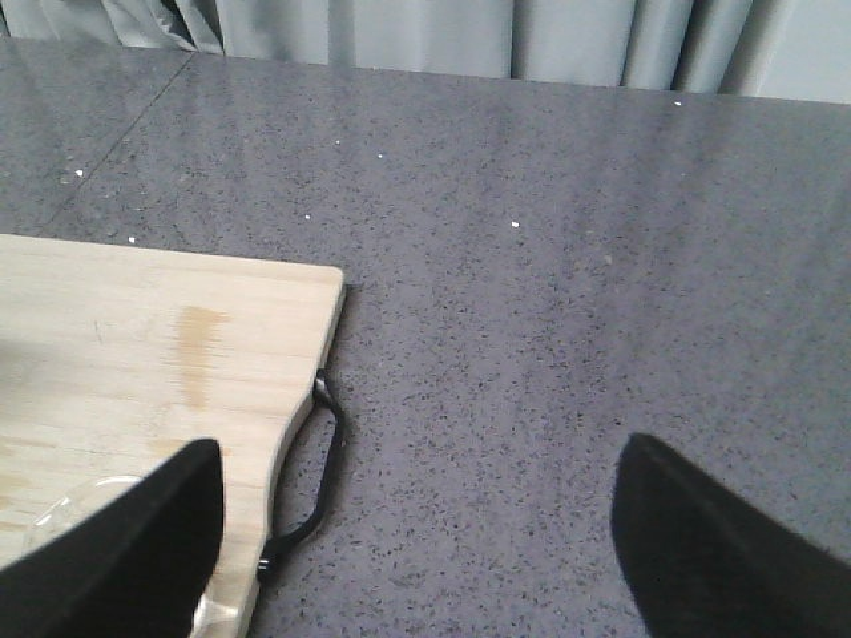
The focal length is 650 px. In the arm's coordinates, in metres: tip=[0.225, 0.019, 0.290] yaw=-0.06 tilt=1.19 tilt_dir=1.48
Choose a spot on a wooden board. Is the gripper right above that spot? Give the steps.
Wooden board: pixel (137, 351)
Spot straight below the gripper: below the picture
Error right in the picture ≈ -0.147 m
Error up in the picture ≈ 0.182 m
Picture right, in the arm's axes = (cos(yaw), sin(yaw)) = (cos(-0.06), sin(-0.06)) = (0.998, -0.060)
Picture up, in the arm's axes = (-sin(yaw), cos(yaw)) = (0.060, 0.998)
Move = error right × picture right + error up × picture up = -0.147 × (0.998, -0.060) + 0.182 × (0.060, 0.998) = (-0.136, 0.190) m
New position = tip + move = (0.225, 0.019) + (-0.136, 0.190) = (0.089, 0.209) m
Length of the move = √((-0.136)² + 0.190²) = 0.234 m
Lined up (within 0.02 m)? 0.234 ≥ 0.02, so no
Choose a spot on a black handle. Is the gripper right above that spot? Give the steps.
Black handle: pixel (279, 545)
Spot straight below the gripper: below the picture
Error right in the picture ≈ -0.057 m
Error up in the picture ≈ 0.075 m
Picture right, in the arm's axes = (cos(yaw), sin(yaw)) = (cos(-0.06), sin(-0.06)) = (0.998, -0.060)
Picture up, in the arm's axes = (-sin(yaw), cos(yaw)) = (0.060, 0.998)
Move = error right × picture right + error up × picture up = -0.057 × (0.998, -0.060) + 0.075 × (0.060, 0.998) = (-0.052, 0.078) m
New position = tip + move = (0.225, 0.019) + (-0.052, 0.078) = (0.173, 0.097) m
Length of the move = √((-0.052)² + 0.078²) = 0.094 m
Lined up (within 0.02 m)? 0.094 ≥ 0.02, so no
